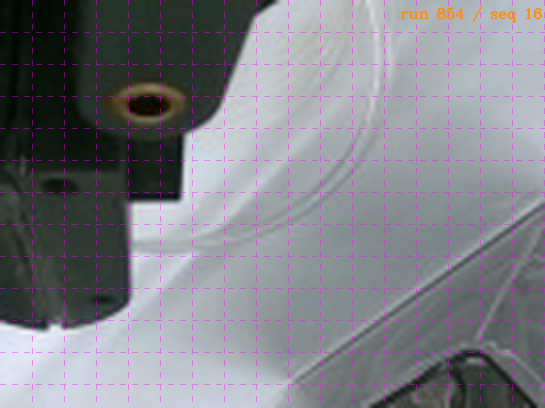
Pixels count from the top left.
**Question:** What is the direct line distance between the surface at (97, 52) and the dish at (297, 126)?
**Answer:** Estimated: 19.1 centimeters.

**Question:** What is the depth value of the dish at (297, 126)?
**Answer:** Close to 25.5 centimeters.

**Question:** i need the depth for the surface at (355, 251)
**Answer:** Maybe 28.8 centimeters.

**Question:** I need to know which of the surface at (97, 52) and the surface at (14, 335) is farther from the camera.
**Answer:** The surface at (14, 335) is further away.

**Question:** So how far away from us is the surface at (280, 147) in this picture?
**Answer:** I'd say 26.0 centimeters.

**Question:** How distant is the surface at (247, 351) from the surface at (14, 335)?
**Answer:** It's about 8.8 centimeters.

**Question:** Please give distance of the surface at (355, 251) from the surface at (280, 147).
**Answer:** approx 4.7 centimeters

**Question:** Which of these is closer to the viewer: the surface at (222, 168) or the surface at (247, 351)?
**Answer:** Looks like the surface at (222, 168).

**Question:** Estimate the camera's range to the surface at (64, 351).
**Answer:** Roughly 33.4 centimeters.

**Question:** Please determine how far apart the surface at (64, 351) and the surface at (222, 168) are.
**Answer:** approx 11.4 centimeters

